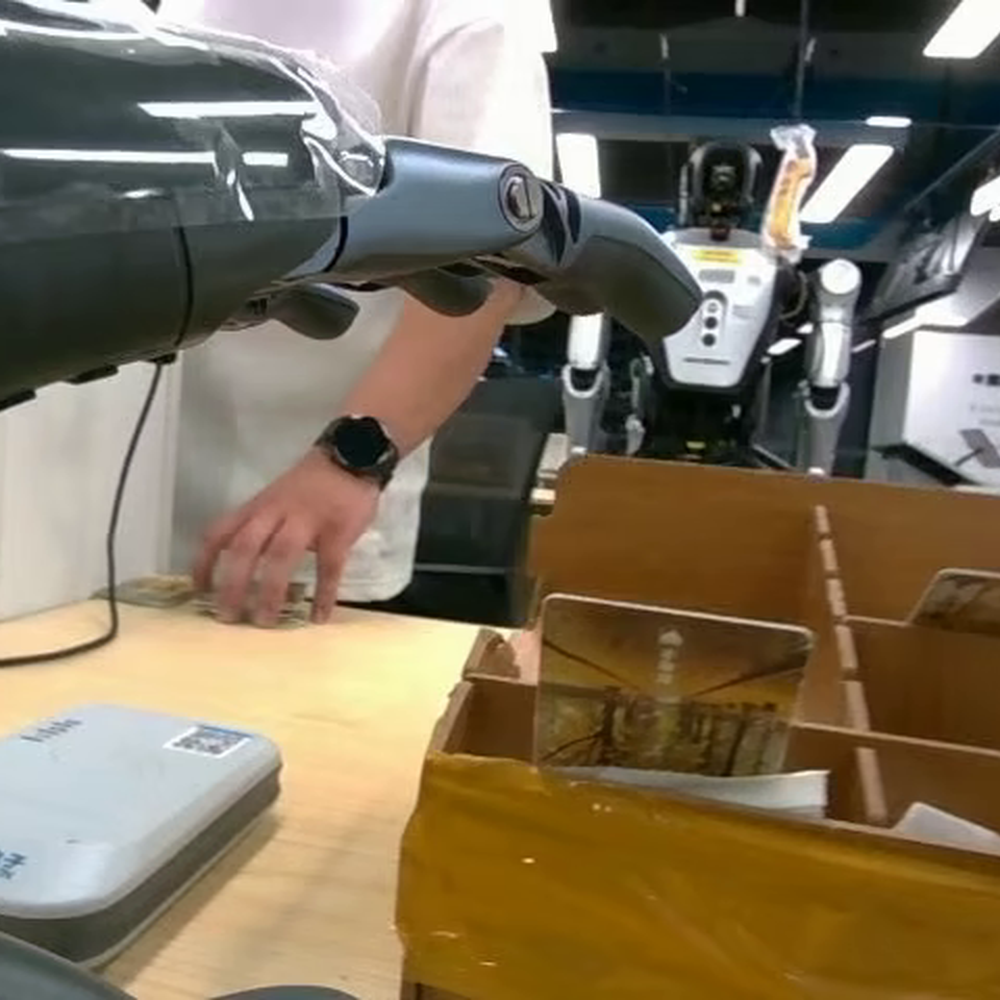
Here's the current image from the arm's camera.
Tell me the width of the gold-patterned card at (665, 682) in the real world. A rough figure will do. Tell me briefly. Close to 0.05 m.
